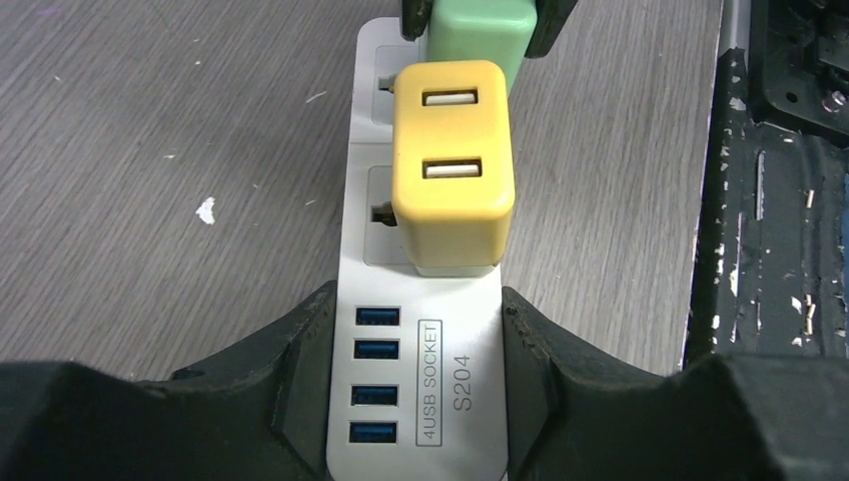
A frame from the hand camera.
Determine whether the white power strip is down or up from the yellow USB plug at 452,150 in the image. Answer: down
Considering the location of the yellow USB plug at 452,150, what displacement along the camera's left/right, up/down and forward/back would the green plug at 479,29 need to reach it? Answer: left: 7 millimeters, then down: 30 millimeters, then back: 9 millimeters
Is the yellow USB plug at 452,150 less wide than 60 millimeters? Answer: yes
